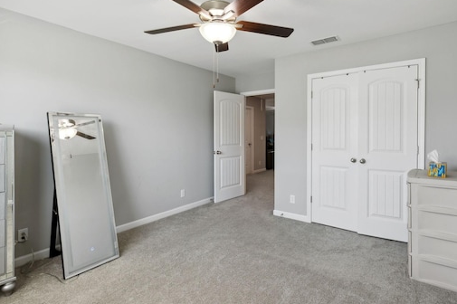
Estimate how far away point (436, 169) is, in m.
2.31
